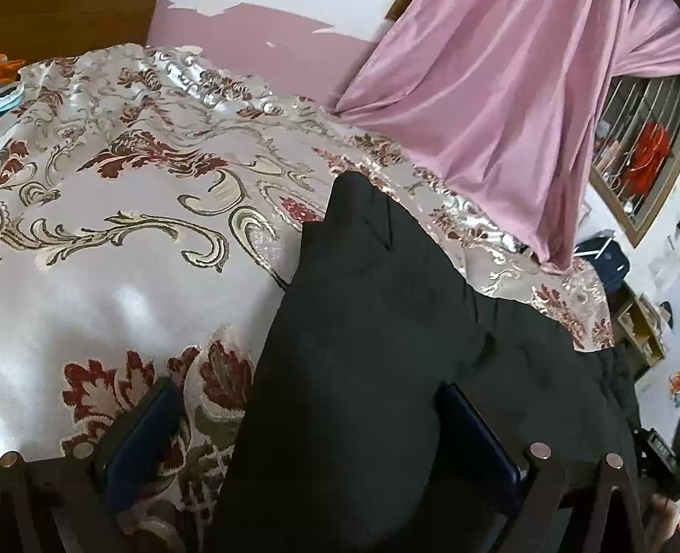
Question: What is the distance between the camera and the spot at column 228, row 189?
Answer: 0.204 meters.

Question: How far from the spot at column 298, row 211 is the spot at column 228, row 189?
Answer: 0.060 meters.

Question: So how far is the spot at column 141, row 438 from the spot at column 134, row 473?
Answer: 0.011 meters.

